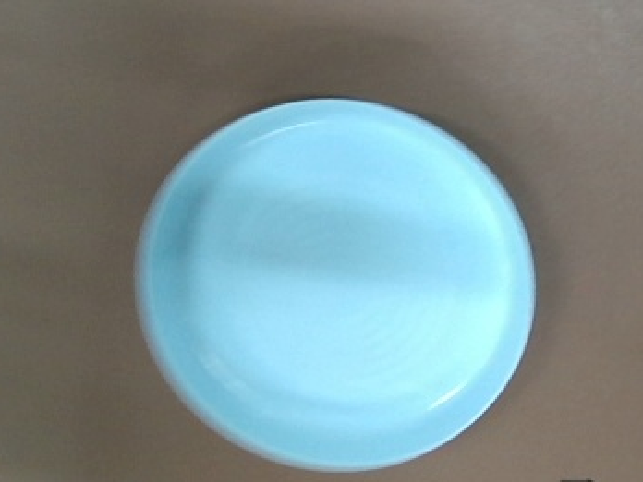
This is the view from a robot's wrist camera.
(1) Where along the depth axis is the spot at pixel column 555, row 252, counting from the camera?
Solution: Approximately 12.9 inches.
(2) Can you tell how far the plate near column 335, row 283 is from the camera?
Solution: The camera is 13.7 inches from the plate near column 335, row 283.
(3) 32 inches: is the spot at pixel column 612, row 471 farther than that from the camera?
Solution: No
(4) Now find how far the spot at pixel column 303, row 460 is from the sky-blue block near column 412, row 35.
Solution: I can't spot any sky-blue block.
